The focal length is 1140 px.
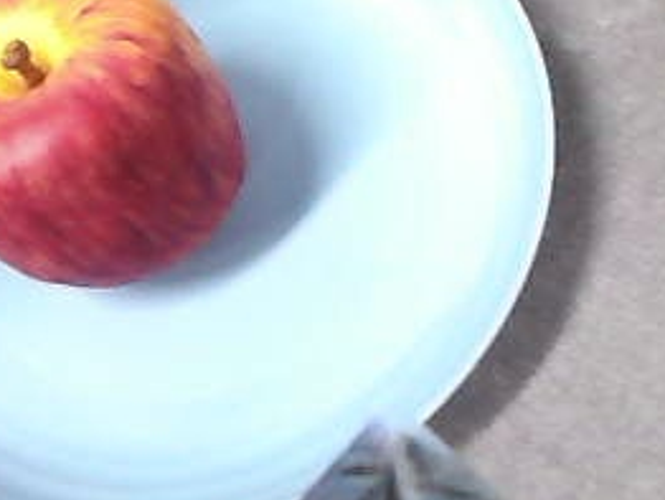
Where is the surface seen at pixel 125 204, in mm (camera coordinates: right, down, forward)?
(-45, -10, 251)

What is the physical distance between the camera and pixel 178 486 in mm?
269

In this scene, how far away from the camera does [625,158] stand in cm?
29.6

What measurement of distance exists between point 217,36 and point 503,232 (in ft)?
0.355

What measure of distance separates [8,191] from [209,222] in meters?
0.049

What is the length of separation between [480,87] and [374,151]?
3.3 centimetres

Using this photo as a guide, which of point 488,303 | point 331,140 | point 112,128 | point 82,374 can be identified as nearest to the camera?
point 112,128

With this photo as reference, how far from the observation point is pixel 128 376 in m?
0.286

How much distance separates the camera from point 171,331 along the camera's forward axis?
0.290m

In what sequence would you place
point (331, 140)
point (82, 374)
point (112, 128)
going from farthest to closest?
point (331, 140), point (82, 374), point (112, 128)

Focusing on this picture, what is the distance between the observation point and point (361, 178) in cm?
30.1

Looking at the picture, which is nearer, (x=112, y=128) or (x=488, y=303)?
(x=112, y=128)

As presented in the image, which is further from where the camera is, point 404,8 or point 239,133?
point 404,8

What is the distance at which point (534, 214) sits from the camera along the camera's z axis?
26.7 cm

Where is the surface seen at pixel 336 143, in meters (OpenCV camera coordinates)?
(0.001, -0.029, 0.308)

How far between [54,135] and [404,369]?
9.6 cm

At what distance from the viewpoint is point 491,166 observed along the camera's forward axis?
0.291 m

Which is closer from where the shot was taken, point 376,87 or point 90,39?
point 90,39

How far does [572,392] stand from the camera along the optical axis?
0.893ft

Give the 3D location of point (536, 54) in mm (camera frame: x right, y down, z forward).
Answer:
(52, -49, 286)

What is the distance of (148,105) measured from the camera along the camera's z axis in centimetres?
24.5

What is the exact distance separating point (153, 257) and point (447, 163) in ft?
0.268

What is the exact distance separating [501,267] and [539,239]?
0.042 ft
